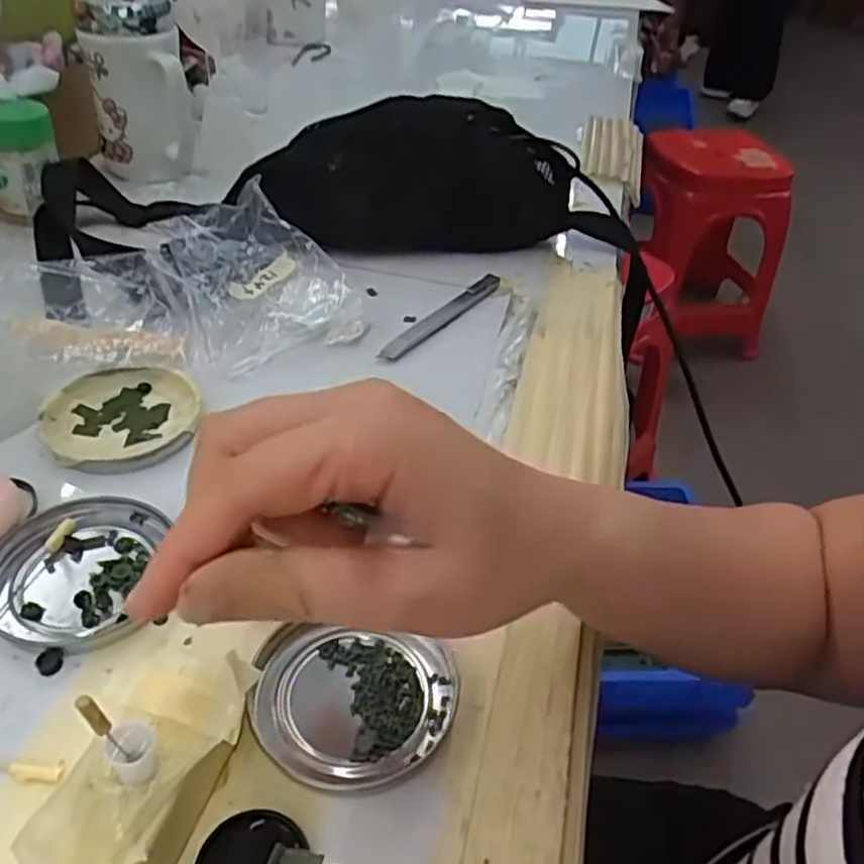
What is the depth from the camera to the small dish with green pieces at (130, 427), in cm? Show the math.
Edges: (40, 430), (201, 409)
Actual span across the line of sight ~ 8.8 cm
Apparent span = sqrt((201 - 40)**2 + (430 - 409)**2) = 162 px
Focal length ~ 730 px
Distance = focal length * actual span / apparent span = 730 * 8.8 / 162 = 39.7 cm
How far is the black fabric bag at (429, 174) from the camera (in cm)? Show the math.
Edges: (222, 200), (610, 200)
Actual span across the line of sight ~ 30.8 cm
Apparent span = 610 - 222 = 388 px
Distance = focal length * actual span / apparent span = 730 * 30.8 / 388 = 57.9 cm
